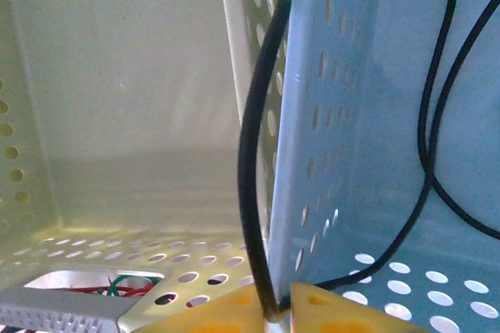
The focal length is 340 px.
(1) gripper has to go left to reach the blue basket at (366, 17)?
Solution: No.
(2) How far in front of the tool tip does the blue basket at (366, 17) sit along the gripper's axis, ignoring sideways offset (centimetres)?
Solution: Roughly 7.8 centimetres.
